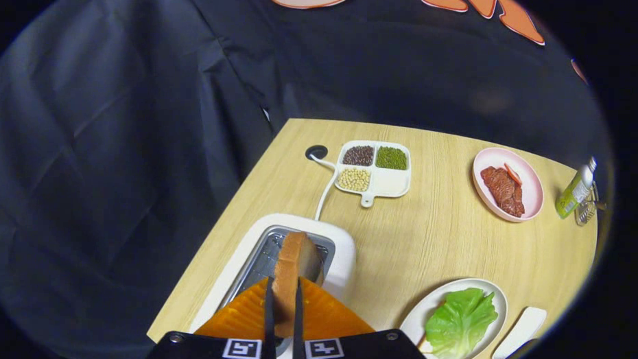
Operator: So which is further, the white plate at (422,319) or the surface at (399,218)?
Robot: The surface at (399,218)
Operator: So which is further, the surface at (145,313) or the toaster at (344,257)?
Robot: The surface at (145,313)
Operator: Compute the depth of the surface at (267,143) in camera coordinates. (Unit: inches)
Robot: Roughly 38.2 in
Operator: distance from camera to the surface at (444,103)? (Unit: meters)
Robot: Roughly 0.535 m
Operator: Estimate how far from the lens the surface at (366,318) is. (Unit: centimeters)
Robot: Roughly 27.3 cm
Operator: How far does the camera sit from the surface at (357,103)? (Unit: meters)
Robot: Roughly 0.715 m
